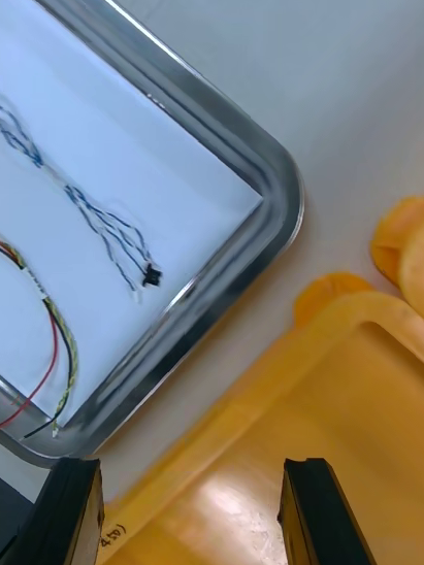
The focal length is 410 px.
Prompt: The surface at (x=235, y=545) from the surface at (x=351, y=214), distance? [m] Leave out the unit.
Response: 0.258

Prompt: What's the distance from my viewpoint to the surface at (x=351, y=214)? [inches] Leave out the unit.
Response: 9.5

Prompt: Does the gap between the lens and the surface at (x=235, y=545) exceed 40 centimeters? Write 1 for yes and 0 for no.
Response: 0

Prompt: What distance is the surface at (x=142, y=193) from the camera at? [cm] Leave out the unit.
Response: 24.2

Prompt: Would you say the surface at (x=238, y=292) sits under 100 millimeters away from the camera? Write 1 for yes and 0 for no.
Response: 0

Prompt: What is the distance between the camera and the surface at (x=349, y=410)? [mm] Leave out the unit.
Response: 274

